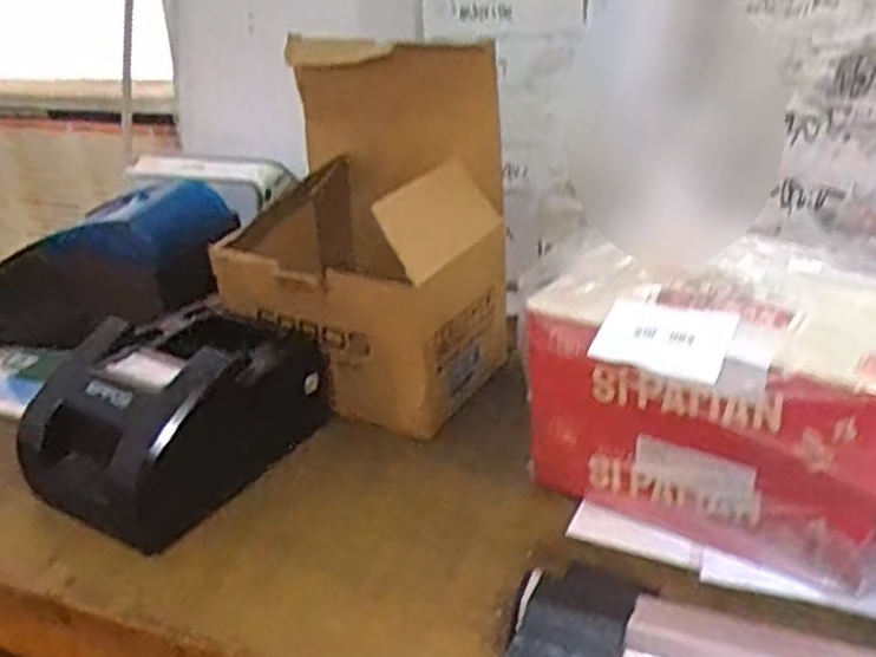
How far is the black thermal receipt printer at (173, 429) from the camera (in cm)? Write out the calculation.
Endpoints: (51, 506), (270, 328)
Physical size ≈ 17.1 cm
Size in pixels = √((270 - 51)² + (506 - 328)²) = 282 px
Focal length ≈ 850 px
Distance = focal length · physical size / size in pixels = 850 · 17.1 / 282 = 51.5 cm
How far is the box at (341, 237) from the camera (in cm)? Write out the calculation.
Endpoints: (362, 38), (364, 421)
Physical size ≈ 25.8 cm
Size in pixels = √((364 - 362)² + (421 - 38)²) = 383 px
Distance = focal length · physical size / size in pixels = 850 · 25.8 / 383 = 57.3 cm
